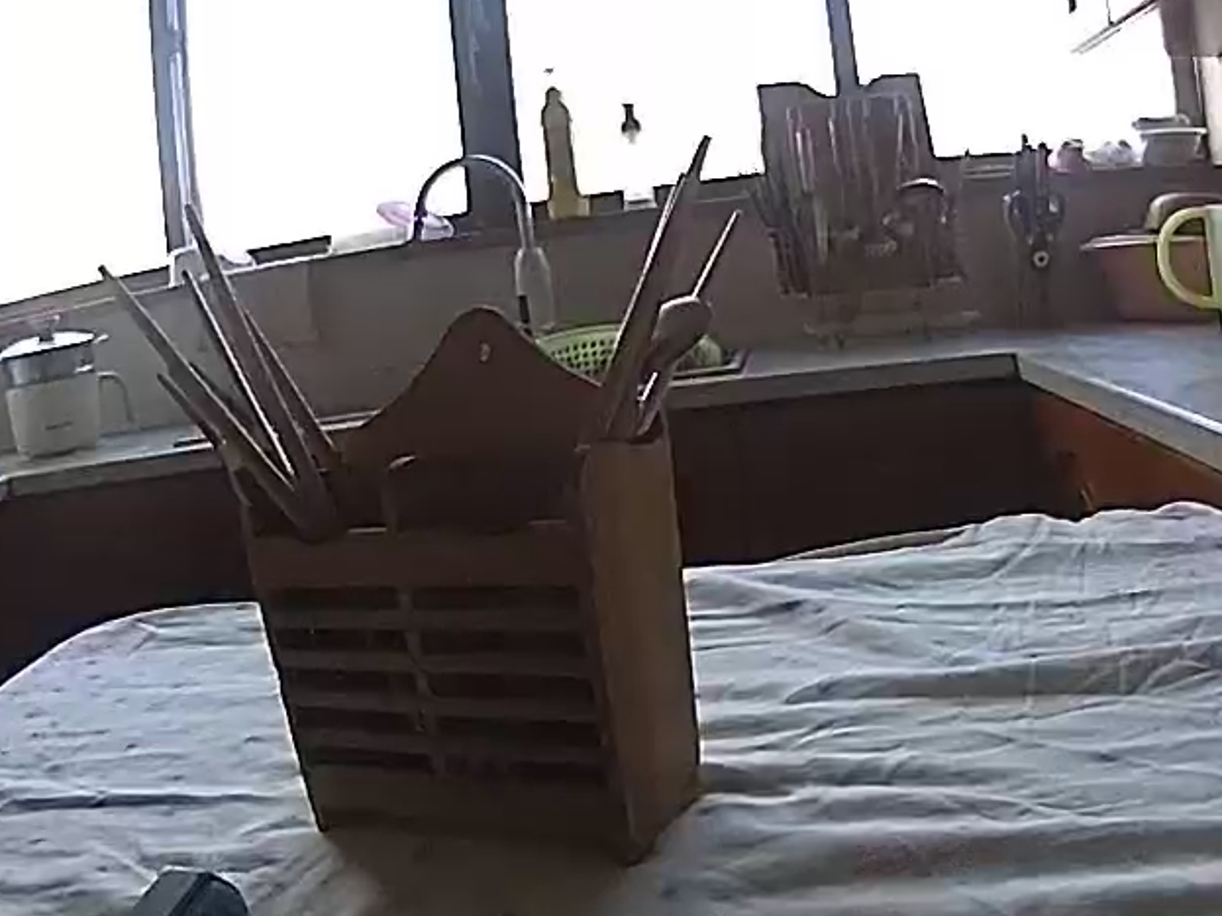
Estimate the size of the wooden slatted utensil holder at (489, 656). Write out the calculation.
True span ~ 17.4 cm
Opposite edges: (443, 338), (490, 832)
Span in pixels = sqrt((490 - 443)**2 + (832 - 338)**2) = 496 px
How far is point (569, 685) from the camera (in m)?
0.361
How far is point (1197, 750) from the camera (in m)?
0.388
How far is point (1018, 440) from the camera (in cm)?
137.0
